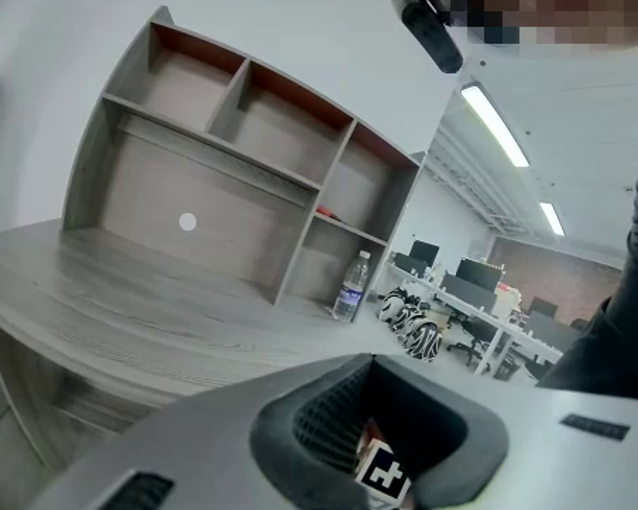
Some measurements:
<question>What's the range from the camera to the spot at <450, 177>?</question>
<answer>3.513 m, roughly.</answer>
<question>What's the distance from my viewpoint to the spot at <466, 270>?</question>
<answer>It's about 2.333 m away.</answer>
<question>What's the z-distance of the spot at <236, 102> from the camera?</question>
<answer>The depth is 0.497 m.</answer>
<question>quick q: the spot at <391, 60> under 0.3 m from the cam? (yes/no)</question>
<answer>No</answer>
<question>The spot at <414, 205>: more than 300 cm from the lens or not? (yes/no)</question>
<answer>Yes</answer>
